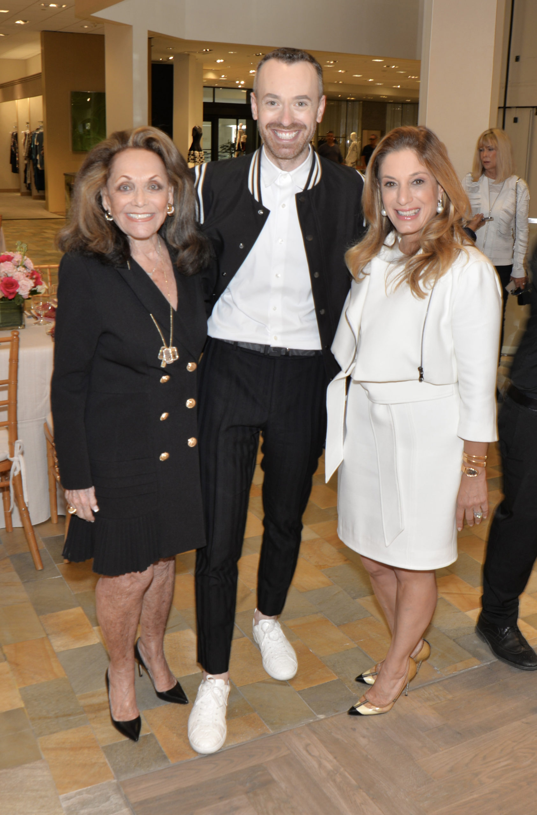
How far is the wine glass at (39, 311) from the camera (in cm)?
432.8
